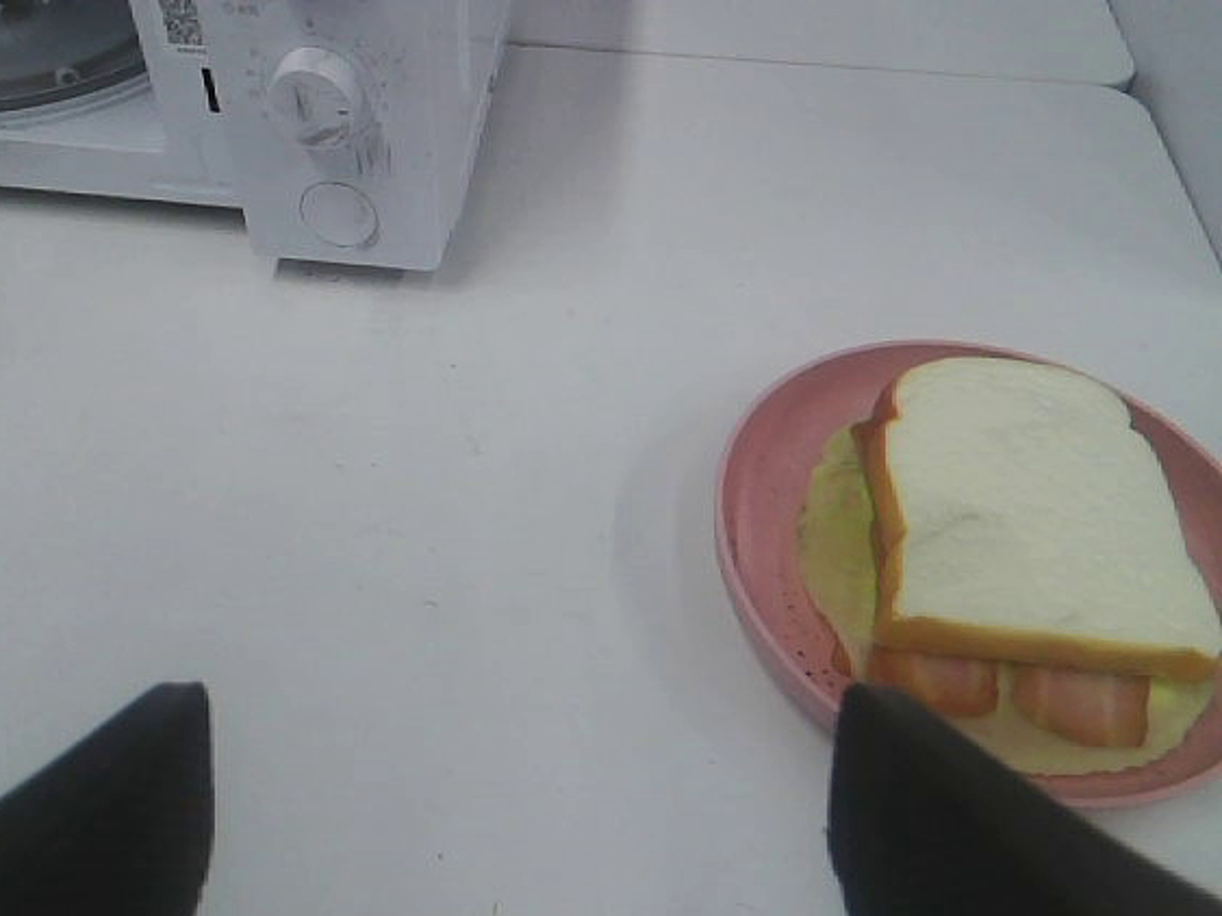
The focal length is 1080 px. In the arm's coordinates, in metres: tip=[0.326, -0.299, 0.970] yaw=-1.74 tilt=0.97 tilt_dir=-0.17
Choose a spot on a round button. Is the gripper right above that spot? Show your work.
Round button: pixel (337, 211)
Where the gripper would land: below the image
Offset right in the image ≈ -0.080 m
Offset up in the image ≈ 0.346 m
Image right, in the arm's axes = (cos(yaw), sin(yaw)) = (cos(-1.74), sin(-1.74)) = (-0.168, -0.986)
Image up, in the arm's axes = (-sin(yaw), cos(yaw)) = (0.986, -0.168)
Move = offset right * image right + offset up * image up = -0.080 * (-0.168, -0.986) + 0.346 * (0.986, -0.168) = (0.355, 0.021) m
New position = tip + move = (0.326, -0.299) + (0.355, 0.021) = (0.681, -0.278) m
Length of the move = sqrt(0.355^2 + 0.021^2) = 0.356 m
Lined up (within 0.02 m)? 0.356 >= 0.02, so no
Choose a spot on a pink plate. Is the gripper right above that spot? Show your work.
Pink plate: pixel (775, 446)
Where the gripper would land: below the image
Offset right in the image ≈ 0.110 m
Offset up in the image ≈ 0.227 m
Image right, in the arm's axes = (cos(yaw), sin(yaw)) = (cos(-1.74), sin(-1.74)) = (-0.168, -0.986)
Image up, in the arm's axes = (-sin(yaw), cos(yaw)) = (0.986, -0.168)
Move = offset right * image right + offset up * image up = 0.110 * (-0.168, -0.986) + 0.227 * (0.986, -0.168) = (0.205, -0.147) m
New position = tip + move = (0.326, -0.299) + (0.205, -0.147) = (0.531, -0.446) m
Length of the move = sqrt(0.205^2 + (-0.147)^2) = 0.252 m
Lined up (within 0.02 m)? 0.252 >= 0.02, so no
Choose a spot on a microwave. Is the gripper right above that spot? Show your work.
Microwave: pixel (326, 118)
Where the gripper would land: below the image
Offset right in the image ≈ -0.075 m
Offset up in the image ≈ 0.334 m
Image right, in the arm's axes = (cos(yaw), sin(yaw)) = (cos(-1.74), sin(-1.74)) = (-0.168, -0.986)
Image up, in the arm's axes = (-sin(yaw), cos(yaw)) = (0.986, -0.168)
Move = offset right * image right + offset up * image up = -0.075 * (-0.168, -0.986) + 0.334 * (0.986, -0.168) = (0.342, 0.018) m
New position = tip + move = (0.326, -0.299) + (0.342, 0.018) = (0.668, -0.281) m
Length of the move = sqrt(0.342^2 + 0.018^2) = 0.342 m
Lined up (within 0.02 m)? 0.342 >= 0.02, so no
